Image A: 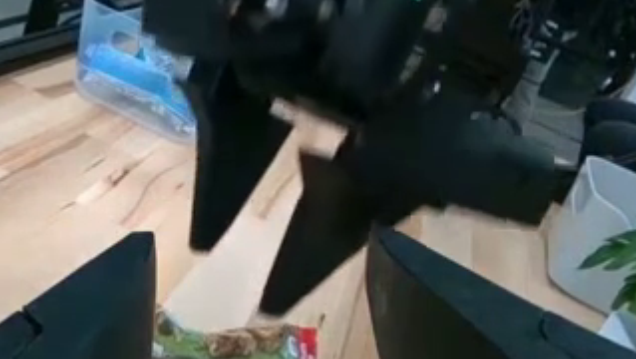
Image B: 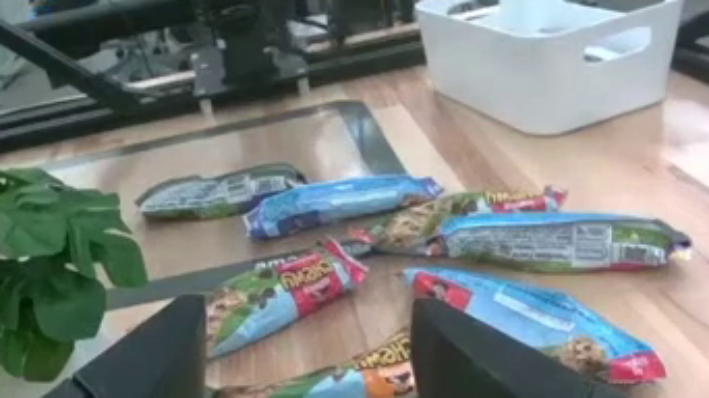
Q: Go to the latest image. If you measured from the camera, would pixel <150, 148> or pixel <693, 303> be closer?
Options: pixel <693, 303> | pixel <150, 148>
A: pixel <693, 303>
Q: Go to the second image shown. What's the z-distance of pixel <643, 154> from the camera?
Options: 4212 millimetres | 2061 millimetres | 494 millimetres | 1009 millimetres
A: 494 millimetres
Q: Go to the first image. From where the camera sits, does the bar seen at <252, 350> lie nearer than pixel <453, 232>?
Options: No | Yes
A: Yes
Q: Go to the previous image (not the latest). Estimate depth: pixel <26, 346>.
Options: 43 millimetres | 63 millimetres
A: 63 millimetres
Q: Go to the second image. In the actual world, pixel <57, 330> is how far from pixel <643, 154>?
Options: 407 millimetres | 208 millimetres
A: 407 millimetres
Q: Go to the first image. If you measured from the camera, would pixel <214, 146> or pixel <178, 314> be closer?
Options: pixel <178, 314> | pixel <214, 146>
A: pixel <214, 146>
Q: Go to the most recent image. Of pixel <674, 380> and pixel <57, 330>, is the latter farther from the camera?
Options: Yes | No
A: No
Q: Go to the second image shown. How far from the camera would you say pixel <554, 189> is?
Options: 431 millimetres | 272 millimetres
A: 431 millimetres
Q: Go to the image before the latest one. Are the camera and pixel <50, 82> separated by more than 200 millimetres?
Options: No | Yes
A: Yes
